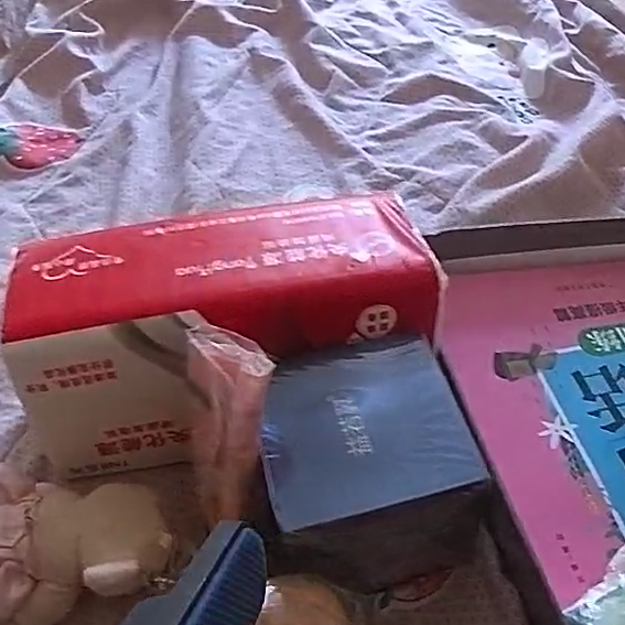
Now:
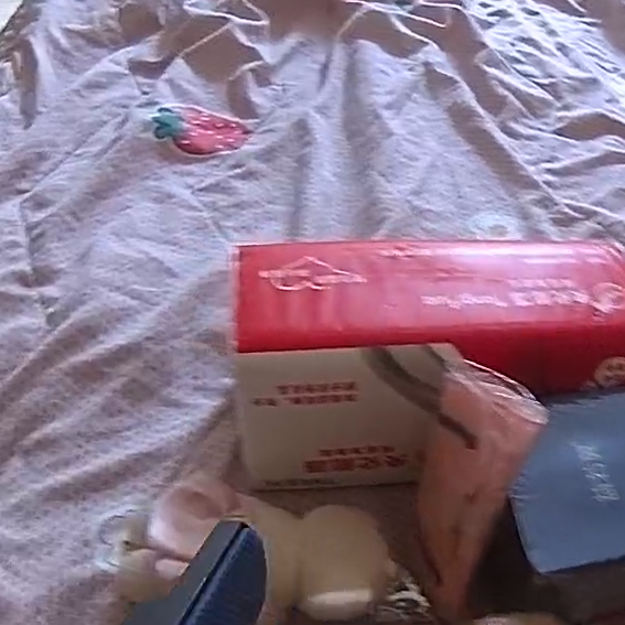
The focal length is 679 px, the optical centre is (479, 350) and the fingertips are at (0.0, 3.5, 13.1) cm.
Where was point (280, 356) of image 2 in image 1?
[38, 342]
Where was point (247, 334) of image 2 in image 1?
[10, 325]
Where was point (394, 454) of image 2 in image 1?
[174, 429]
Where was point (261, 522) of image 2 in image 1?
[45, 505]
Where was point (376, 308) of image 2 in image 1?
[130, 285]
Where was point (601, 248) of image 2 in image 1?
[372, 200]
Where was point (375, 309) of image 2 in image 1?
[129, 286]
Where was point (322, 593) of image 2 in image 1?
[91, 566]
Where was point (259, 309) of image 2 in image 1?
[25, 300]
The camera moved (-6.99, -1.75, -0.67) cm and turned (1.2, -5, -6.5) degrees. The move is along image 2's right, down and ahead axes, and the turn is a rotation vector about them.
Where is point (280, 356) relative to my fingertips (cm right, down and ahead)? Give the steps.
Same point in image 1: (38, 342)
Lens distortion: too large to triangulate
Estimated depth ≈ 22.6 cm
Right of the camera ≈ -6.8 cm
Down from the camera ≈ 0.2 cm
From the fingertips = (right, down, depth) - fingertips = (-6.8, 0.2, 22.6) - (0.0, 3.5, 13.1) = (-6.8, -3.3, 9.5) cm
If I closed now, would that point be between the fingertips? no
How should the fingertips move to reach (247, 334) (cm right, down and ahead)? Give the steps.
Same point in image 1: (10, 325)
Lens distortion: too large to triangulate
Estimated depth ≈ 22.6 cm
Right of the camera ≈ -8.0 cm
Down from the camera ≈ -0.5 cm
From the fingertips = (right, down, depth) - fingertips = (-8.0, -0.5, 22.6) - (0.0, 3.5, 13.1) = (-8.0, -4.0, 9.5) cm
If I closed now, would that point be between the fingertips? no
